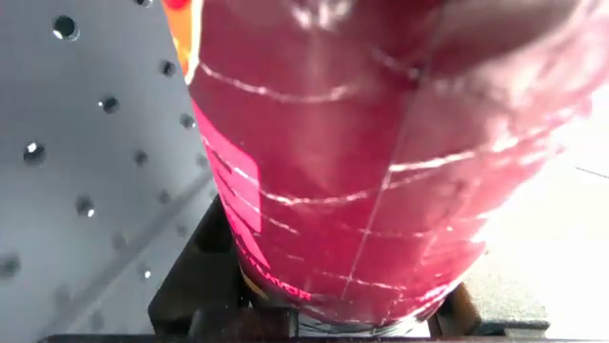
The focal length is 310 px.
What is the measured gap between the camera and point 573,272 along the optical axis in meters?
0.179

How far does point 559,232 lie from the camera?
196 millimetres

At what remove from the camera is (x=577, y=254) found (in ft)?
0.612

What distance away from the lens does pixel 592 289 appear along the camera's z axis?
0.570 ft
